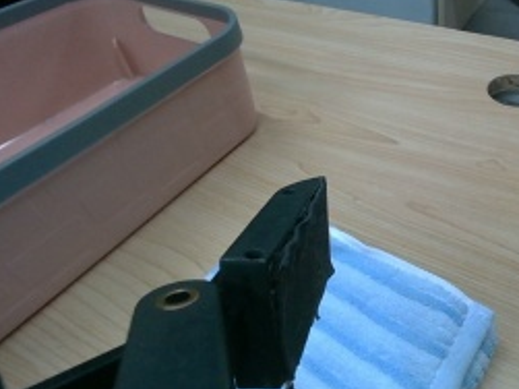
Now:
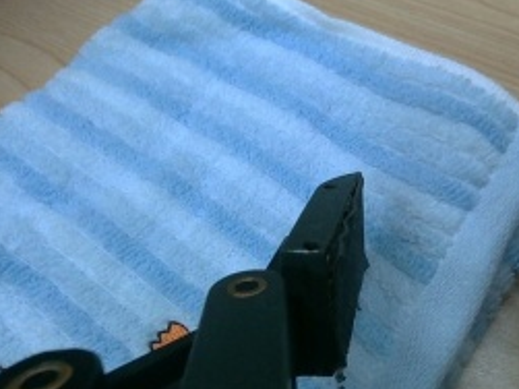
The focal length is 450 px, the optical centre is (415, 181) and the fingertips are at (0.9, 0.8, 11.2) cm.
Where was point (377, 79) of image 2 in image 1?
[393, 283]
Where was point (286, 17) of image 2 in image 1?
[341, 244]
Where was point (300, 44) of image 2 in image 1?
[349, 260]
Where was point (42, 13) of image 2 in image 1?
[181, 229]
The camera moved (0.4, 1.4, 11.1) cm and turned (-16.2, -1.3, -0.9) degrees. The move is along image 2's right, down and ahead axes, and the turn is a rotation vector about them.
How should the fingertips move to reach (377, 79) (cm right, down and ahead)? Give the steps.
Same point in image 1: (393, 283)
Lens distortion: small
Corrected for the turn = (393, 283) rotated by (16.2, 1.3, 0.9) degrees = (403, 154)
Disparity in y = 154 − 79 = 75 px
Pixels from centre = 154 − 181 = -27 px
Depth = (focal length × move down − pixels from centre × move ahead) / disparity = (450 × 1.4 − (-27) × 11.1) / 75 = (630 − (-299.7)) / 75 = 929.7 / 75 = 12.4 cm
Right of the camera = (x − centre x) × depth / focal length = (377 − 415) × 12.4 / 450 = -1.0 cm
Down from the camera = (y − centre y) × depth / focal length = (79 − 181) × 12.4 / 450 = -2.8 cm
Offset = (right, down, depth) − fingertips = (-1.0, -2.8, 12.4) − (0.9, 0.8, 11.2) = (-1.9, -3.6, 1.2) cm
Would the fingertips close on that exact spot? no
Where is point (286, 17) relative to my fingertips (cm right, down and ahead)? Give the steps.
Same point in image 1: (341, 244)
Lens distortion: small
Corrected for the turn = (341, 244) rotated by (16.2, 1.3, 0.9) degrees = (351, 115)
Disparity in y = 115 − 17 = 98 px
Pixels from centre = 115 − 181 = -66 px
Depth = (focal length × move down − pixels from centre × move ahead) / disparity = (450 × 1.4 − (-66) × 11.1) / 98 = (630 − (-732.6)) / 98 = 1362.6 / 98 = 13.9 cm
Right of the camera = (x − centre x) × depth / focal length = (286 − 415) × 13.9 / 450 = -4.0 cm
Down from the camera = (y − centre y) × depth / focal length = (17 − 181) × 13.9 / 450 = -5.1 cm
Offset = (right, down, depth) − fingertips = (-4.0, -5.1, 13.9) − (0.9, 0.8, 11.2) = (-4.9, -5.9, 2.7) cm
Would the fingertips close on that exact spot? no
